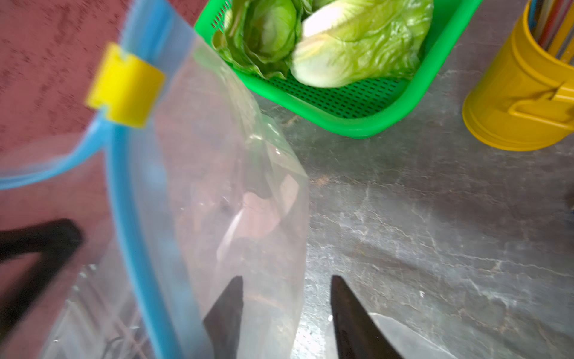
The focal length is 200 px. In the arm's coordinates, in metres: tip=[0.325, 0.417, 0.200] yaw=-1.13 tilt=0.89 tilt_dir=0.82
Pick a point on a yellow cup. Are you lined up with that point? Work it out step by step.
Yellow cup: at (519, 105)
Spot straight below the gripper: (344, 267)
Error right in the image ~ 0.163 m
Error up in the image ~ 0.124 m
Image right, in the arm's axes = (cos(yaw), sin(yaw)) = (cos(-1.13), sin(-1.13)) = (0.427, -0.904)
Image up, in the arm's axes = (-sin(yaw), cos(yaw)) = (0.904, 0.427)
Move = error right * image right + error up * image up = 0.163 * (0.427, -0.904) + 0.124 * (0.904, 0.427) = (0.182, -0.094) m
Target = tip + move = (0.325, 0.417) + (0.182, -0.094) = (0.507, 0.323) m
Length of the move = sqrt(0.182**2 + (-0.094)**2) = 0.205 m
Lined up (within 0.02 m)? 0.205 >= 0.02, so no
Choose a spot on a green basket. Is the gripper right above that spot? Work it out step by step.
Green basket: at (355, 110)
Spot straight below the gripper: (344, 267)
Error right in the image ~ 0.036 m
Error up in the image ~ 0.200 m
Image right, in the arm's axes = (cos(yaw), sin(yaw)) = (cos(-1.13), sin(-1.13)) = (0.427, -0.904)
Image up, in the arm's axes = (-sin(yaw), cos(yaw)) = (0.904, 0.427)
Move = error right * image right + error up * image up = 0.036 * (0.427, -0.904) + 0.200 * (0.904, 0.427) = (0.196, 0.053) m
Target = tip + move = (0.325, 0.417) + (0.196, 0.053) = (0.521, 0.470) m
Length of the move = sqrt(0.196**2 + 0.053**2) = 0.203 m
Lined up (within 0.02 m)? 0.203 >= 0.02, so no
